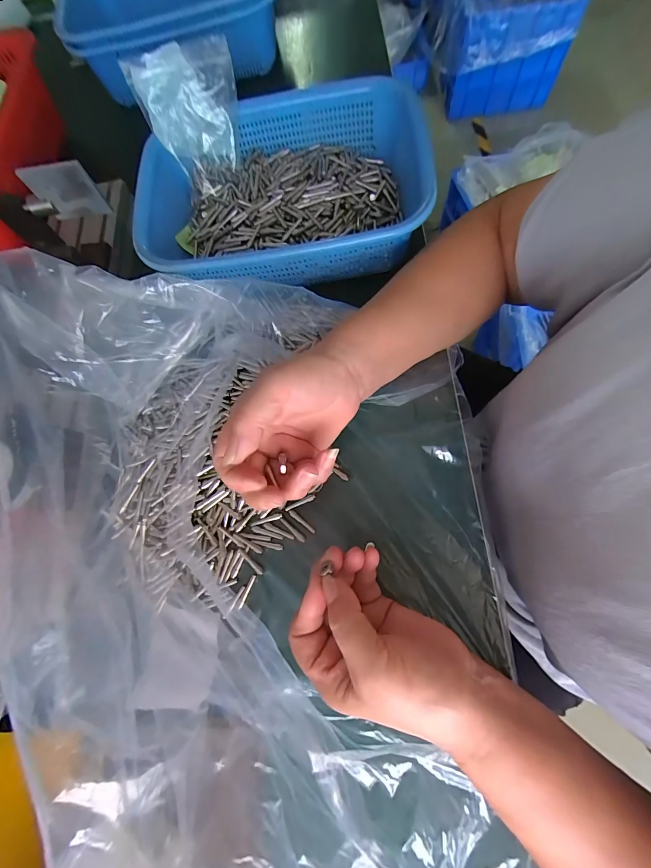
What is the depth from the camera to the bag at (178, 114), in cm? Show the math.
Opposite edges: (171, 42), (201, 170)
Physical span parallel to the image plane ≈ 14.0 cm
Span in the image = sqrt((201 - 171)^2 + (170 - 42)^2) = 131 px
Focal length ≈ 350 px
Distance from the camera = focal length * physical span / span in the image = 350 * 14.0 / 131 = 37.4 cm
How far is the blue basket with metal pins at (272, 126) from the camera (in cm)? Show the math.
Opposite edges: (132, 218), (435, 166)
Physical span parallel to the image plane ≈ 32.5 cm
Span in the image = sqrt((435 - 132)^2 + (218 - 166)^2) = 307 px
Distance from the camera = focal length * physical span / span in the image = 350 * 32.5 / 307 = 37.1 cm
